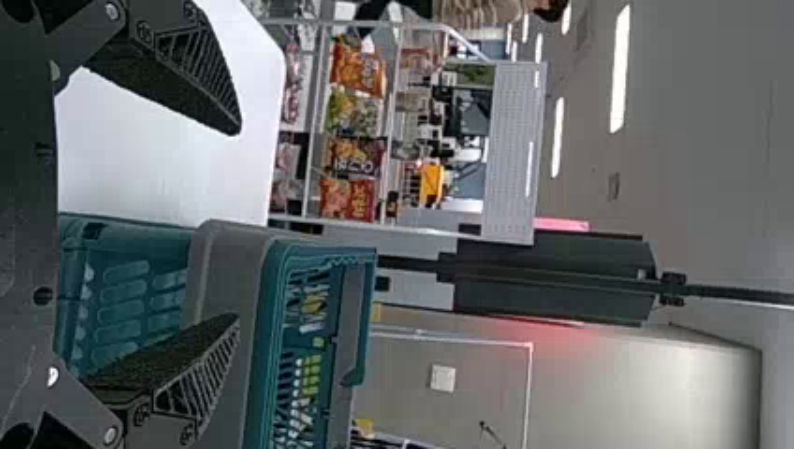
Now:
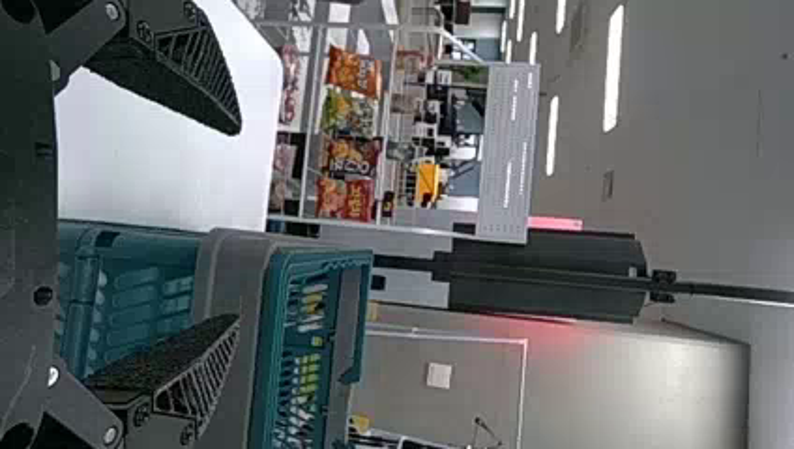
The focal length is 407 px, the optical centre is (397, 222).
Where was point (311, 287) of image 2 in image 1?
[313, 287]
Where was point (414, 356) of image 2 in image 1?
[418, 358]
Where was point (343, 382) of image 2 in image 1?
[345, 385]
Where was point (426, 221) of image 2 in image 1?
[430, 222]
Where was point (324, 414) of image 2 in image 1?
[326, 417]
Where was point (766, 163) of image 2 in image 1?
[778, 164]
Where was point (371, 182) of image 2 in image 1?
[375, 182]
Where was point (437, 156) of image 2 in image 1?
[441, 157]
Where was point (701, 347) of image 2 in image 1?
[711, 351]
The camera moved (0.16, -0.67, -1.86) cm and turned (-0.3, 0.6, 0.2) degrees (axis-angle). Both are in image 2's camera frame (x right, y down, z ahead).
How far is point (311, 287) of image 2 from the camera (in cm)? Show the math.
In image 1: (313, 287)
Lens distortion: small
Corrected for the turn = (313, 287) rotated by (0.3, -0.6, -0.2) degrees = (309, 285)
Disparity in x = 309 - 311 = -2 px, too small to triangulate
Depth by eye ≈ 55.4 cm
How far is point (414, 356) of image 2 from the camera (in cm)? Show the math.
In image 1: (418, 358)
Lens distortion: small
Corrected for the turn = (418, 358) rotated by (0.3, -0.6, -0.2) degrees = (414, 356)
Disparity in x = 414 - 414 = 0 px, too small to triangulate
Depth by eye ≈ 224.7 cm
